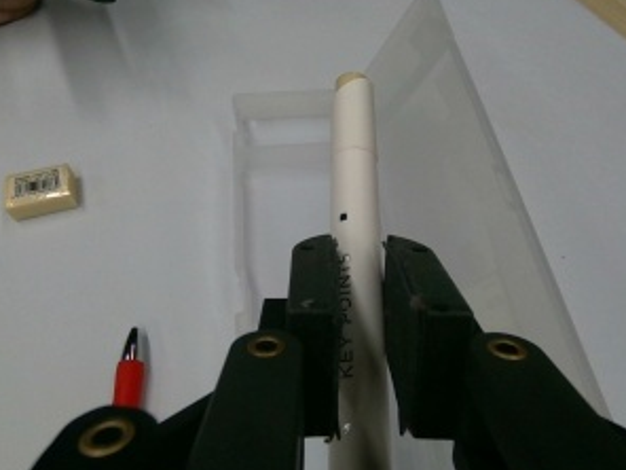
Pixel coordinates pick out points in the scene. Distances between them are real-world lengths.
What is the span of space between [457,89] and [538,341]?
0.107 meters

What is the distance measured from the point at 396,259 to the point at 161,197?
20.1 cm

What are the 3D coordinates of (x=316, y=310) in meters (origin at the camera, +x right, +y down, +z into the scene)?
(0.000, 0.011, 0.067)

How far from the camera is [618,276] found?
0.237m

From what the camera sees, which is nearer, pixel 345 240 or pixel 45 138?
pixel 345 240

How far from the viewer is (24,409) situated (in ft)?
0.639

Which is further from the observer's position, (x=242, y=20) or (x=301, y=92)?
(x=242, y=20)

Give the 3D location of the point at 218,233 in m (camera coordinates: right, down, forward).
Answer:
(-0.050, -0.001, 0.244)

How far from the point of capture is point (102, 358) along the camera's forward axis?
20.7 cm

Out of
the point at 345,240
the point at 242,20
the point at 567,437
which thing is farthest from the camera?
the point at 242,20

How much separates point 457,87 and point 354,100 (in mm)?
101

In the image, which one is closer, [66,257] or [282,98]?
[66,257]

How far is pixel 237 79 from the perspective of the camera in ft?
1.013

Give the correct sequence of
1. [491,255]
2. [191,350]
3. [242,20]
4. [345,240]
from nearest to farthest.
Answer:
[345,240], [491,255], [191,350], [242,20]

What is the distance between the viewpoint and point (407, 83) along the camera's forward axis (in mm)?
229

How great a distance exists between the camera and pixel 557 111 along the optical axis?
0.301 meters

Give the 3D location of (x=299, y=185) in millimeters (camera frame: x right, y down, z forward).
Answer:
(-8, -28, 262)

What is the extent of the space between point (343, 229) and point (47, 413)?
0.174 m

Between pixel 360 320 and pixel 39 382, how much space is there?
0.180 m

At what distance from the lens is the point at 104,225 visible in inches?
9.62

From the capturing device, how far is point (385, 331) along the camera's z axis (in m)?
0.085

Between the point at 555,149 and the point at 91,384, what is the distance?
0.937 feet

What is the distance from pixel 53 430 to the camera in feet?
0.625
